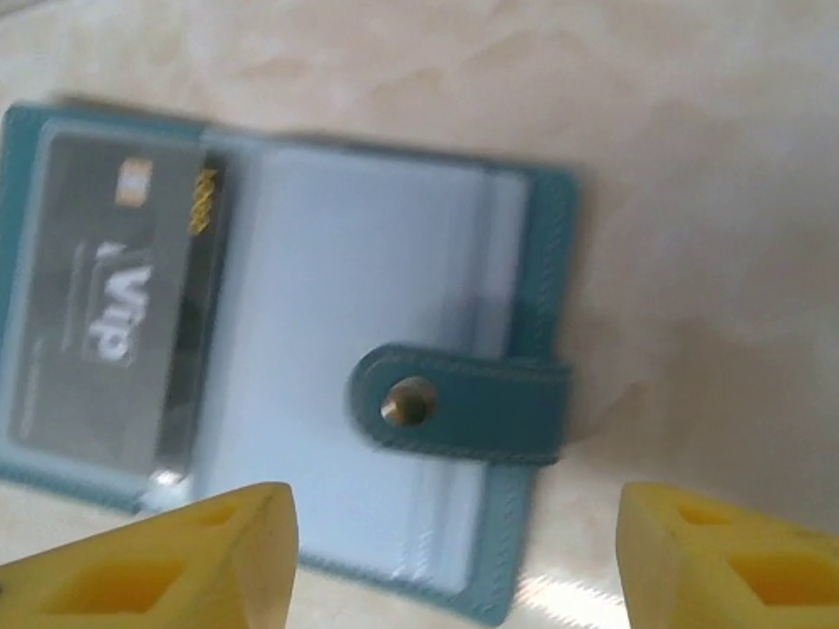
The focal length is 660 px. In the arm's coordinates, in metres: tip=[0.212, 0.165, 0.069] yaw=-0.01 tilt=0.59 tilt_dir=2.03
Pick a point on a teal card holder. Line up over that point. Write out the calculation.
Teal card holder: pixel (432, 396)
Spot straight below the gripper: (518, 452)
Error right in the image ~ -0.015 m
Error up in the image ~ 0.012 m
Image right, in the arm's axes = (cos(yaw), sin(yaw)) = (cos(-0.01), sin(-0.01)) = (1.000, -0.010)
Image up, in the arm's axes = (-sin(yaw), cos(yaw)) = (0.010, 1.000)
Move = error right * image right + error up * image up = -0.015 * (1.000, -0.010) + 0.012 * (0.010, 1.000) = (-0.015, 0.012) m
Goal = tip + move = (0.212, 0.165) + (-0.015, 0.012) = (0.197, 0.177) m
Length of the move = sqrt((-0.015)**2 + 0.012**2) = 0.019 m
Lined up already (within 0.02 m)? 0.019 < 0.02, so yes
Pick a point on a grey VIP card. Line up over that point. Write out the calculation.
Grey VIP card: pixel (119, 225)
Spot straight below the gripper: (518, 452)
Error right in the image ~ -0.107 m
Error up in the image ~ 0.052 m
Image right, in the arm's axes = (cos(yaw), sin(yaw)) = (cos(-0.01), sin(-0.01)) = (1.000, -0.010)
Image up, in the arm's axes = (-sin(yaw), cos(yaw)) = (0.010, 1.000)
Move = error right * image right + error up * image up = -0.107 * (1.000, -0.010) + 0.052 * (0.010, 1.000) = (-0.106, 0.053) m
Goal = tip + move = (0.212, 0.165) + (-0.106, 0.053) = (0.106, 0.218) m
Length of the move = sqrt((-0.106)**2 + 0.053**2) = 0.119 m
Lined up already (within 0.02 m)? 0.119 >= 0.02, so no
